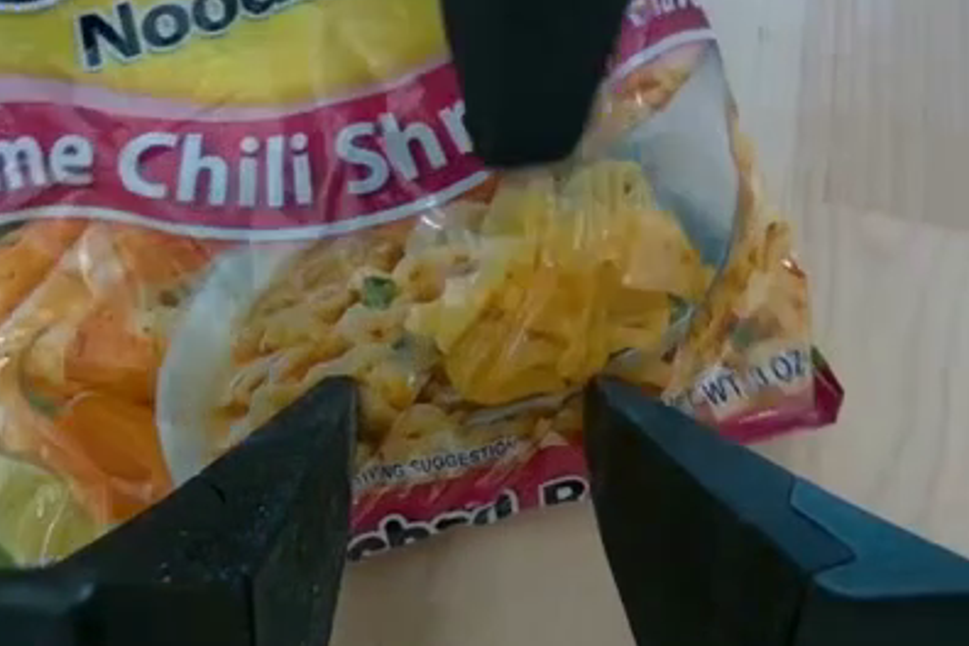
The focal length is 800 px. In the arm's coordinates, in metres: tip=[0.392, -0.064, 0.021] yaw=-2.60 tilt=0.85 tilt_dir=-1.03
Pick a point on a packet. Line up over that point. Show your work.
Packet: at (221, 231)
Going straight down, the gripper lands at: (467, 405)
Error right in the picture ≈ -0.033 m
Error up in the picture ≈ 0.020 m
Picture right, in the arm's axes = (cos(yaw), sin(yaw)) = (cos(-2.60), sin(-2.60)) = (-0.857, -0.516)
Picture up, in the arm's axes = (-sin(yaw), cos(yaw)) = (0.516, -0.857)
Move = error right × picture right + error up × picture up = -0.033 × (-0.857, -0.516) + 0.020 × (0.516, -0.857) = (0.039, 0.000) m
Target = tip + move = (0.392, -0.064) + (0.039, 0.000) = (0.431, -0.064) m
Length of the move = √(0.039² + 0.000²) = 0.039 m
Lined up before moving (within 0.02 m)? 0.039 ≥ 0.02, so no
